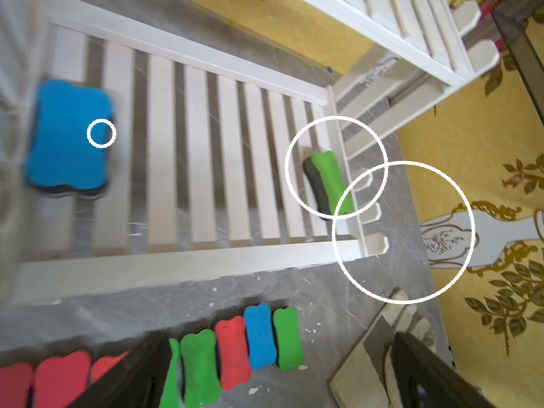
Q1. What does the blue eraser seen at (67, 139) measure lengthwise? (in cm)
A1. Estimated 7.0cm.

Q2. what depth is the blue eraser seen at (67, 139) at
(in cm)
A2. It's about 15.0cm away.

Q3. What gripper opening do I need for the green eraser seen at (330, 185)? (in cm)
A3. 3.6cm, roughly.

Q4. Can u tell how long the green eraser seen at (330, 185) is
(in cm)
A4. 6.9cm, roughly.

